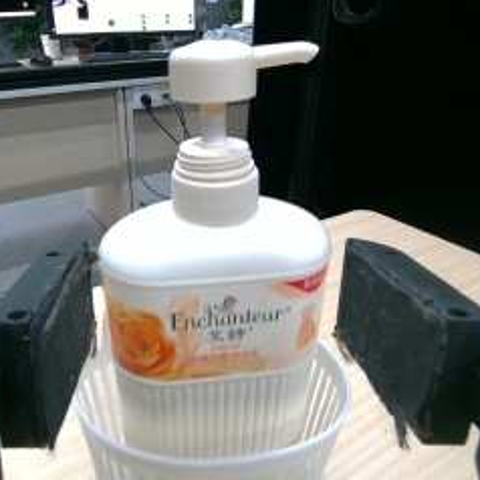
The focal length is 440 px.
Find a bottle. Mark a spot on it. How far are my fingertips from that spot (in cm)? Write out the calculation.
Where the fingertips would meet: pixel (220, 267), depth ≈ 11.4 cm
Bottle: pixel (214, 259), depth ≈ 16.8 cm
Ahead = object depth − fingertip depth = 16.8 − 11.4 = 5.4 cm
Right of the fingertips ≈ 0.2 cm
Down from the fingertips ≈ 0.0 cm
Straight-line distance = √(ahead² + right² + down²) = √(5.4² + 0.2² + 0.0²) = 5.4 cm
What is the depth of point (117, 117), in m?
1.633
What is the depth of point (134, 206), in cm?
182.1
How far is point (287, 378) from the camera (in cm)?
19.7
